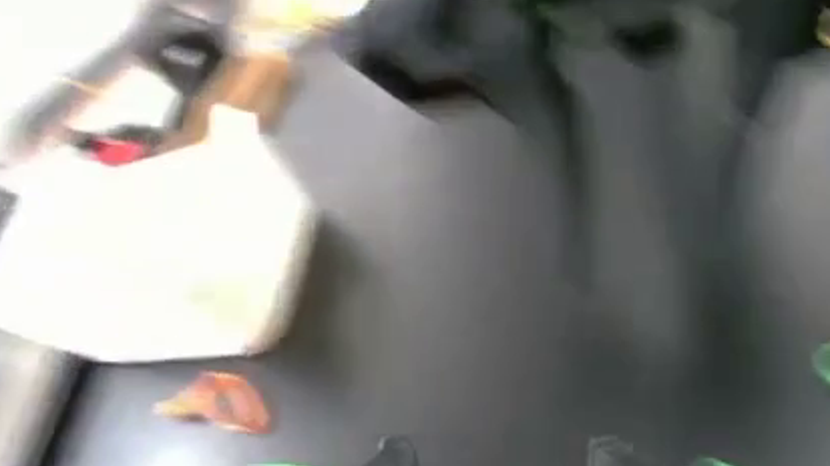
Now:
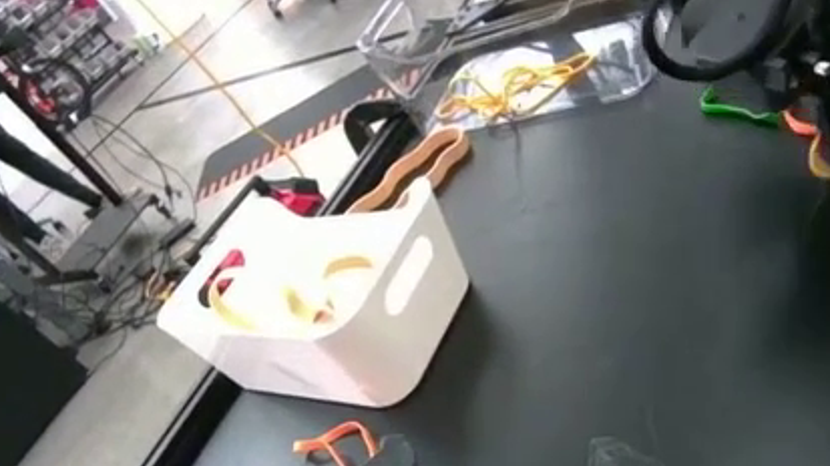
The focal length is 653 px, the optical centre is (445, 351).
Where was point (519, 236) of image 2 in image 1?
[358, 155]
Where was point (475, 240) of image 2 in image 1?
[314, 166]
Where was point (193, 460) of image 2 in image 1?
[64, 448]
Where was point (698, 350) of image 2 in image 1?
[542, 241]
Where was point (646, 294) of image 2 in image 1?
[487, 194]
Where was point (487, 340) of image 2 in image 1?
[343, 267]
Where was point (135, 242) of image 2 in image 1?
out of view
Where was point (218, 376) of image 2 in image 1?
[70, 356]
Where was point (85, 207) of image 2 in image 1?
out of view
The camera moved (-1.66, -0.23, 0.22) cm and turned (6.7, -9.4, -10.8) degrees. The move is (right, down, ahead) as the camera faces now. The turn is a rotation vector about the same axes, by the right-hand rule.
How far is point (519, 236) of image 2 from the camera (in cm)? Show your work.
In image 1: (358, 155)
Lens distortion: small
Without the rotation = (358, 155) rotated by (-6.7, 9.4, 10.8) degrees = (496, 234)
Shift in x = 496 − 519 = -23 px
Pixels from centre = 496 − 445 = 51 px
Depth = (focal length × move right − pixels from centre × move ahead) / shift = (653 × (-1.66) − 51 × 0.22) / (-23) = (-1083.98 − 11.22) / (-23) = -1095.2 / (-23) = 47.6 cm
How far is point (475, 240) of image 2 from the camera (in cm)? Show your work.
In image 1: (314, 166)
Lens distortion: small
Without the rotation = (314, 166) rotated by (-6.7, 9.4, 10.8) degrees = (453, 238)
Shift in x = 453 − 475 = -22 px
Pixels from centre = 453 − 445 = 8 px
Depth = (focal length × move right − pixels from centre × move ahead) / shift = (653 × (-1.66) − 8 × 0.22) / (-22) = (-1083.98 − 1.76) / (-22) = -1085.74 / (-22) = 49.4 cm
